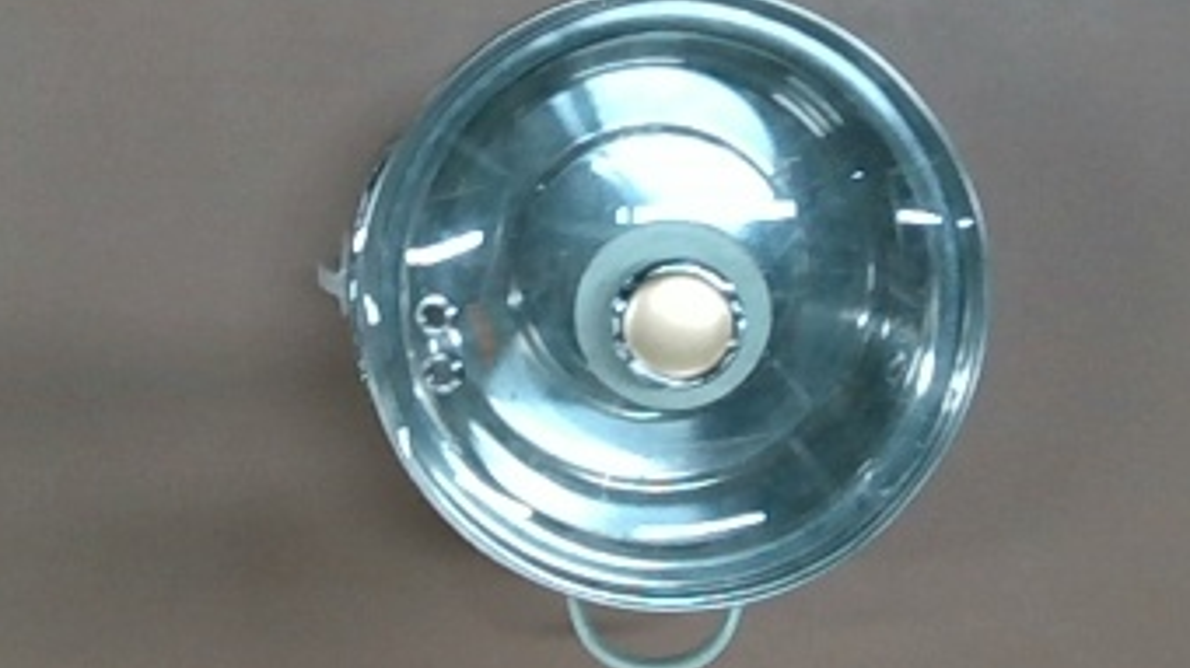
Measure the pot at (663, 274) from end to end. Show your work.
Real span ≈ 25.3 cm
Edges: (443, 517), (901, 79)
Span in pixels = √((901 − 443)² + (517 − 79)²) = 634 px
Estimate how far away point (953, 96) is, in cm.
64.0
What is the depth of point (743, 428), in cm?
59.7
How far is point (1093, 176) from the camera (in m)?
0.643
